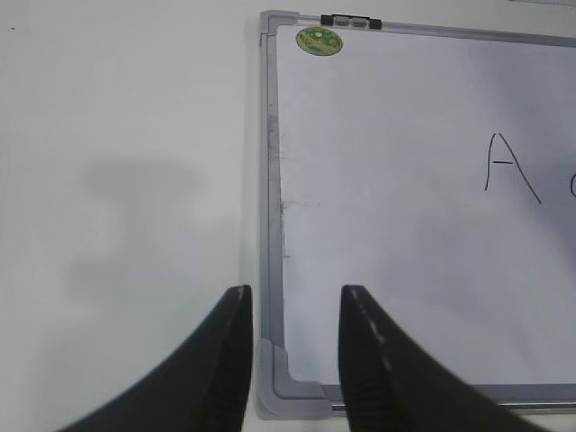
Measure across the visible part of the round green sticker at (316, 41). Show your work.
True span: about 4.9 cm
Endpoints: (297, 41), (341, 41)
Span in the image = 341 - 297 = 44 px
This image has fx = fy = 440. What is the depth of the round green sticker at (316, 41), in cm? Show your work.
Depth = focal length * true span / span in the image = 440 * 4.9 / 44 = 49.0 cm
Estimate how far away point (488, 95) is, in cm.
45.5
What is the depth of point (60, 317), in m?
0.28
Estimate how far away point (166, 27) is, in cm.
46.6
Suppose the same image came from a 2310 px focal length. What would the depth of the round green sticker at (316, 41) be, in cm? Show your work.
Depth = focal length * true span / span in the image = 2310 * 4.9 / 44 = 257.2 cm
